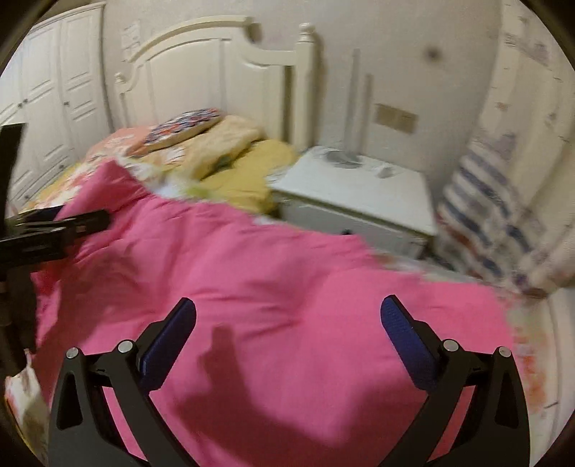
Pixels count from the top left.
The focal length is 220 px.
- camera to point <162, 351> distance pls
- approx. 0.068 meters
- Estimate how far from the lens point <433, 146> is.
- approx. 0.709 meters
- i need the depth for point <354, 191>
- approx. 0.663 meters
- Tell me how far into the scene point <452, 253> sits, measured from the camera.
- approx. 0.589 meters
- Is point <115, 152> more in the foreground than point <364, 86>?
- no
- Estimate how far from the lens point <438, 104> is.
- approx. 0.590 meters
